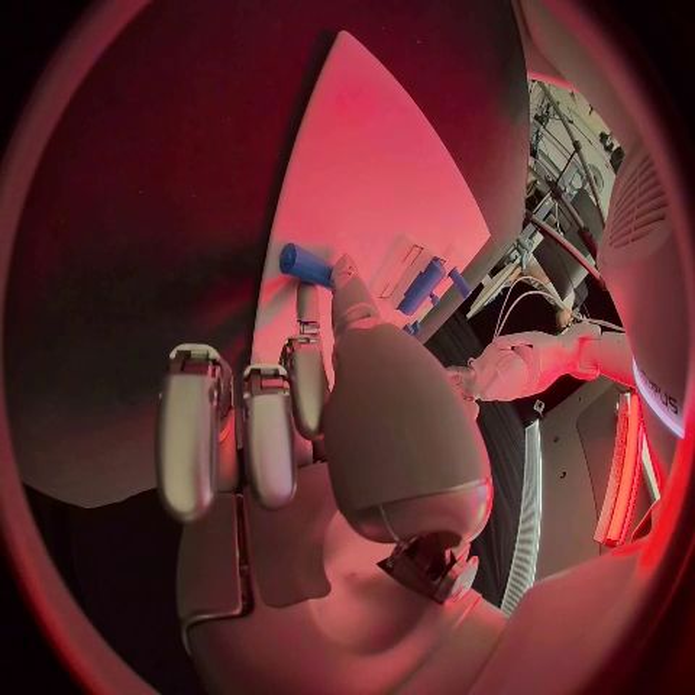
the board seen at (375,161) distance to camera ... 9.0 centimetres
the short blue bar seen at (306,262)/point (488,358) closer to camera ... The short blue bar seen at (306,262)
point (458,261) vs point (298,210) depth delta ... 17.7 centimetres
